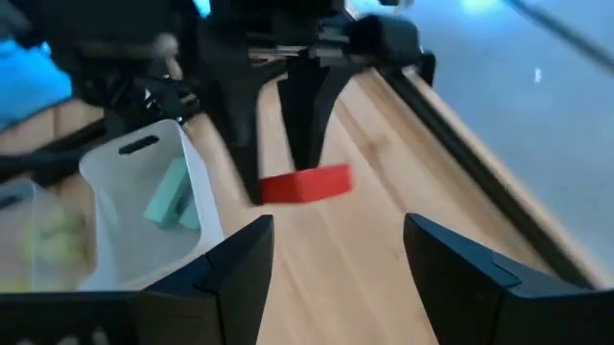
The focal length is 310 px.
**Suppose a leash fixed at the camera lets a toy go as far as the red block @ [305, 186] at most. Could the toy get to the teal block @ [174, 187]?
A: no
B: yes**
A

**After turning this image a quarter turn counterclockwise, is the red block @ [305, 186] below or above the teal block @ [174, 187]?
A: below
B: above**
B

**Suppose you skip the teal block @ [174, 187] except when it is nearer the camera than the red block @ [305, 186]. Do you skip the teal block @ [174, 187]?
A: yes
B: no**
A

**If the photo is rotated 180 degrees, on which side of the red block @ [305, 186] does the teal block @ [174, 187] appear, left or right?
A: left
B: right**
B

